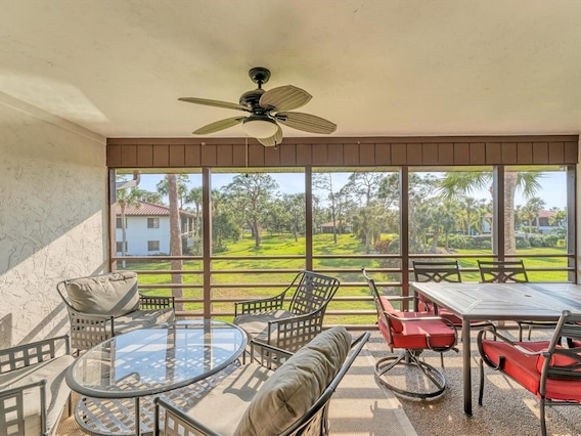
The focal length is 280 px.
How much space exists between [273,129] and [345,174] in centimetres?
222

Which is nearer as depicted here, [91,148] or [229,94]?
[229,94]

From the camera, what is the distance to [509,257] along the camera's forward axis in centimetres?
382

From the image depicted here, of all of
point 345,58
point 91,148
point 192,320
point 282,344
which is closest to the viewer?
point 345,58

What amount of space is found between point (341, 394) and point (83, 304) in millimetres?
2597

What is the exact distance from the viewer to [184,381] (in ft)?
5.62

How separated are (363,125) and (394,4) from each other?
6.51 ft

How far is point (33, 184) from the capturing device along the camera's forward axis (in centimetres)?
290

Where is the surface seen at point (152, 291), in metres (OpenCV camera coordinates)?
(-1.95, 1.04, 4.16)

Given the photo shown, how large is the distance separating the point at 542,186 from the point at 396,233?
217cm

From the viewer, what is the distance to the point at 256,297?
4072 mm

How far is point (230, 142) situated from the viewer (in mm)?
3913

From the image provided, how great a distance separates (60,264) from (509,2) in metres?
4.33

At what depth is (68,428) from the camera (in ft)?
6.94

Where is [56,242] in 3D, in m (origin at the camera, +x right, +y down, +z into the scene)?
(-2.48, 0.25, 3.16)

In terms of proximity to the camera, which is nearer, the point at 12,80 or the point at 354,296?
the point at 12,80

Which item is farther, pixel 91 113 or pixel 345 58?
pixel 91 113

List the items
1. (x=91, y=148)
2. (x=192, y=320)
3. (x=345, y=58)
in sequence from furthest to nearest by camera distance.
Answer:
(x=91, y=148) → (x=192, y=320) → (x=345, y=58)

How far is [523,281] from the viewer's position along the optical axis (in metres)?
3.29

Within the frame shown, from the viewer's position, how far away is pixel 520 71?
2.06 metres

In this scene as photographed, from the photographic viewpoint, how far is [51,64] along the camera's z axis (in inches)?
82.7

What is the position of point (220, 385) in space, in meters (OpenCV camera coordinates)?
(-0.43, 1.05, 1.81)

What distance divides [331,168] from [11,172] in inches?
132
